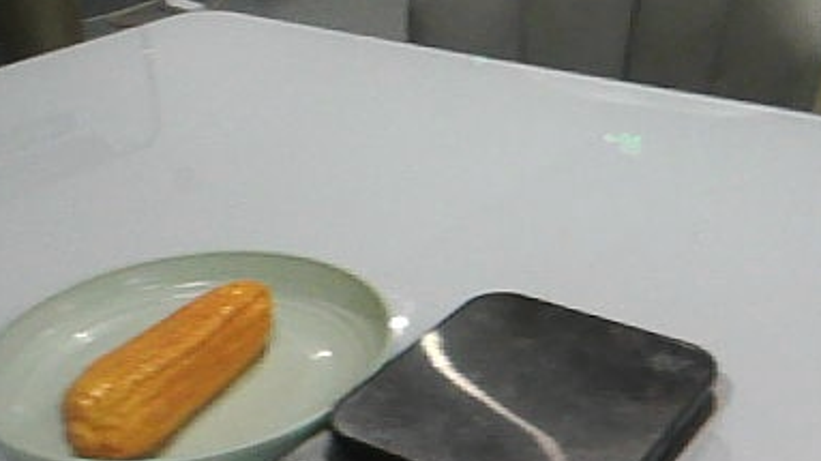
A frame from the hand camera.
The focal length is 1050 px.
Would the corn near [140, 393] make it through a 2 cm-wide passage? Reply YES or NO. NO
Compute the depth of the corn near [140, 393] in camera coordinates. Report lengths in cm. Estimated at 46.6 cm.
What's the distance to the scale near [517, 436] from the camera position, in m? Maybe 0.440 m.
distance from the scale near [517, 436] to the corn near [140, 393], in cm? Close to 16.9 cm.
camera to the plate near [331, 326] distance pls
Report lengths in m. 0.573 m, roughly.
